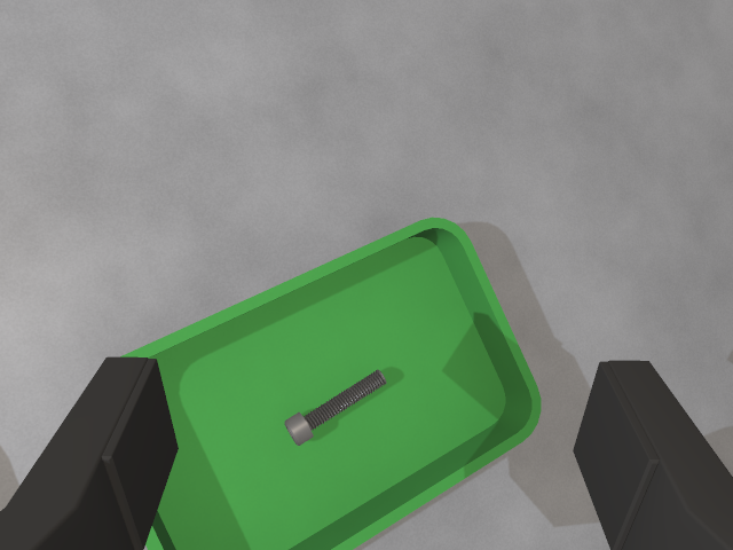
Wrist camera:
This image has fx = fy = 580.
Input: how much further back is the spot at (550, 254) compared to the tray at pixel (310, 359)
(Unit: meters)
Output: About 0.035 m
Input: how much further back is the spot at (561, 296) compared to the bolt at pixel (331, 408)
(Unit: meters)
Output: About 0.041 m
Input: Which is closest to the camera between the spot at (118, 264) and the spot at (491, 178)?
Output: The spot at (118, 264)
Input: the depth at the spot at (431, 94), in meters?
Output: About 0.224 m
